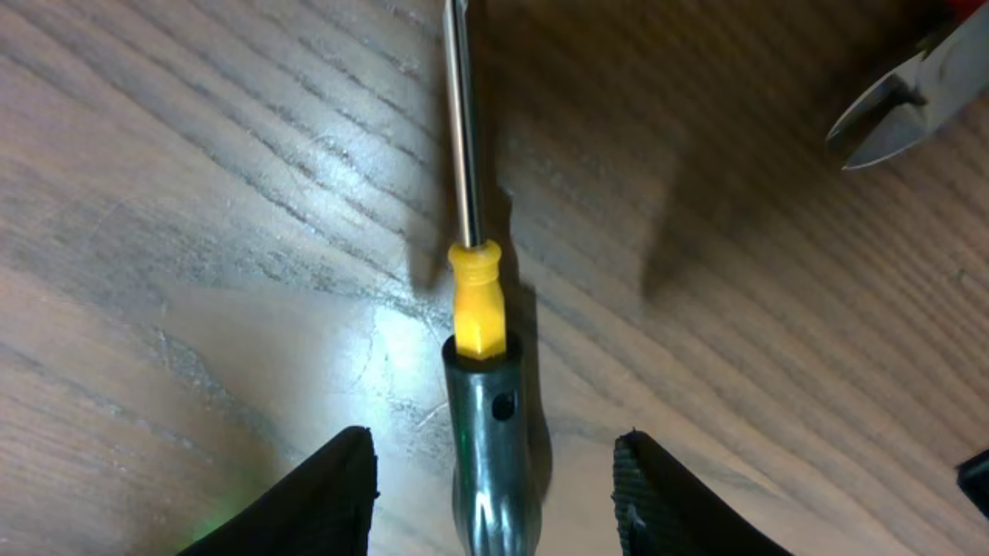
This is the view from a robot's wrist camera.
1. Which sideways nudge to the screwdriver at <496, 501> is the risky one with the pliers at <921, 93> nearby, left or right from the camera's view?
right
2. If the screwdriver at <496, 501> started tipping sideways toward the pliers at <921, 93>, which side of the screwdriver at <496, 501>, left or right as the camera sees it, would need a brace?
right
